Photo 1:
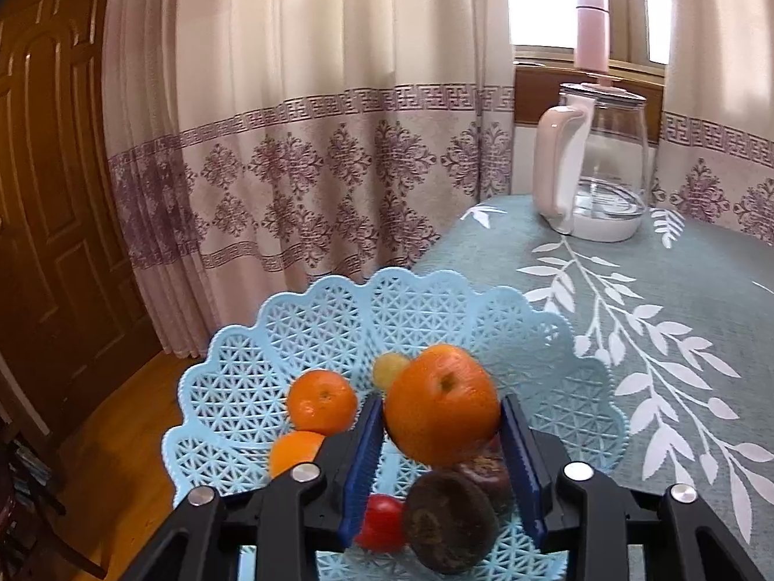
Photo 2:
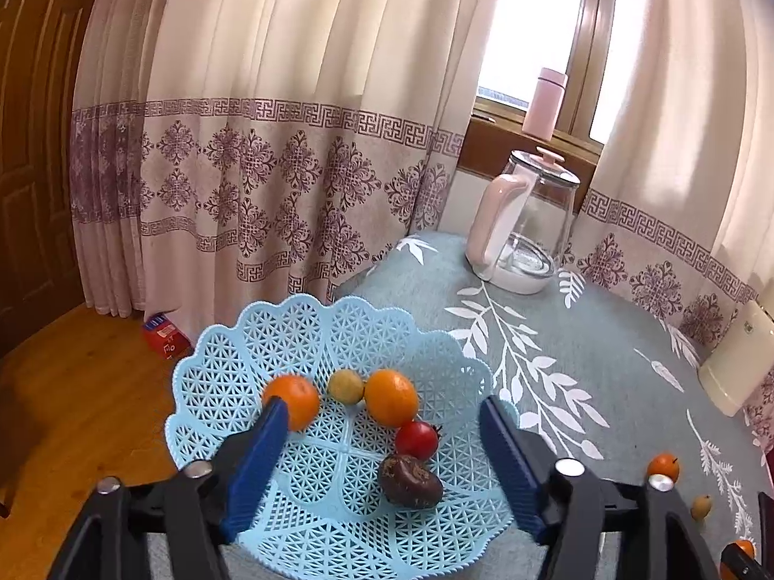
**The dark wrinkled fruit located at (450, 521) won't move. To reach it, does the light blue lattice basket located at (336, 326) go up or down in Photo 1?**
down

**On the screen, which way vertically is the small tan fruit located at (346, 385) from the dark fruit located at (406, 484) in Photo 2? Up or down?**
up

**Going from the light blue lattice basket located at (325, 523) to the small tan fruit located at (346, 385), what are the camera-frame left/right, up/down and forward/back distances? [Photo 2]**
0.7 centimeters right / 7.0 centimeters up / 7.6 centimeters forward

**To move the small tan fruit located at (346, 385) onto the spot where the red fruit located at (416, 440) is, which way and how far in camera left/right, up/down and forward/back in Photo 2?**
4.9 centimeters right / 3.2 centimeters down / 2.9 centimeters back

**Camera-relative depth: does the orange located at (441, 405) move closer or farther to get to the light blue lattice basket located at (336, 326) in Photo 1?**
farther

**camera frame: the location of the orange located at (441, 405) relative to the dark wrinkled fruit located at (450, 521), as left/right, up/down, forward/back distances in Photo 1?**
0.3 centimeters left / 4.7 centimeters up / 0.9 centimeters back

